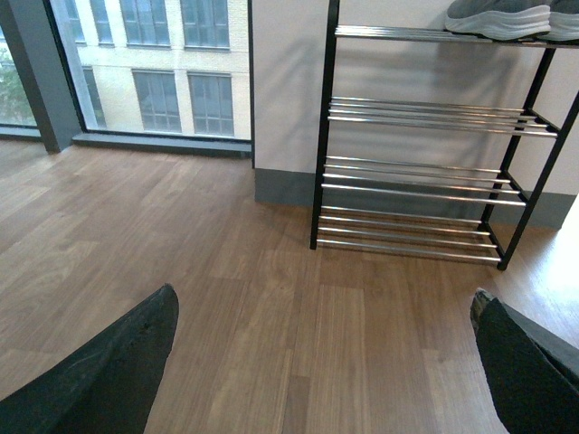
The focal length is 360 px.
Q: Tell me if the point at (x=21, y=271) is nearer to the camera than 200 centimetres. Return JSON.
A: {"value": true}
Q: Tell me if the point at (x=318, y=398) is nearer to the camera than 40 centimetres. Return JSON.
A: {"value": false}
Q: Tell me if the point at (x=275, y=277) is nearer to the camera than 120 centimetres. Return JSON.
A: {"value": true}
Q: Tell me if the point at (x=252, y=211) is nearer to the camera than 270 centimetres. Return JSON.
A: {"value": true}
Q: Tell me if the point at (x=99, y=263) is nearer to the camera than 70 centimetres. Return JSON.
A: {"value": false}
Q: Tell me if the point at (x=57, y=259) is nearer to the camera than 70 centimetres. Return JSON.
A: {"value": false}
